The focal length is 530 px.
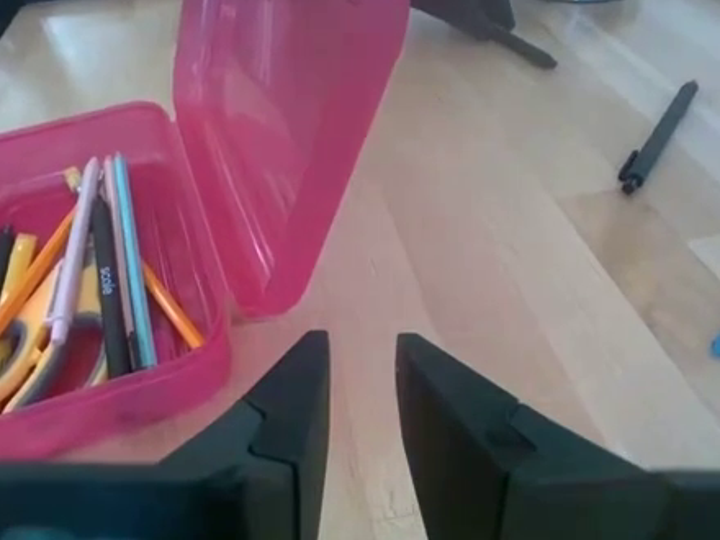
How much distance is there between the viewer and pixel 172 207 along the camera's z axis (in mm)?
315

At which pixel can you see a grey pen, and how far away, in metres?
[84, 226], 0.269 metres

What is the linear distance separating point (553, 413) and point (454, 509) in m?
0.157

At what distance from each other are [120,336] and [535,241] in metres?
0.213

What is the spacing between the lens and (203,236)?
0.248 m

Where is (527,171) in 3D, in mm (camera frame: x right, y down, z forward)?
(101, -60, 335)

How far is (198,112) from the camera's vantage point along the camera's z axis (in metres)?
0.310

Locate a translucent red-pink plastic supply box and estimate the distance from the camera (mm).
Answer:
(36, 275), 247 mm

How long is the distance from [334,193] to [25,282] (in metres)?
0.173

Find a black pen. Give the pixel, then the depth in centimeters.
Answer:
[105,292], 24.1 centimeters

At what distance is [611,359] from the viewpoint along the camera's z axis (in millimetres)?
238

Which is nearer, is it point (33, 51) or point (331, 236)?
point (331, 236)

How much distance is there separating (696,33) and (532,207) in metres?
0.282

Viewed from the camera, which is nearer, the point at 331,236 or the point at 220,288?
the point at 220,288

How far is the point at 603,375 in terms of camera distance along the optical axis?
0.760 feet

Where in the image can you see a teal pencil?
[131,249]

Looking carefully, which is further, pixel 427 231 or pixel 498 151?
pixel 498 151

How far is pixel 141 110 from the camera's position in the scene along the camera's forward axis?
1.073ft

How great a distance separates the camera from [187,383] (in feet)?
0.660

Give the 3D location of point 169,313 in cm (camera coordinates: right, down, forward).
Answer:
(-9.1, 2.1, 24.7)

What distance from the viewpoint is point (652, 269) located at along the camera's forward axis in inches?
10.83

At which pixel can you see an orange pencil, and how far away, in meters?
[171, 308], 0.249 meters
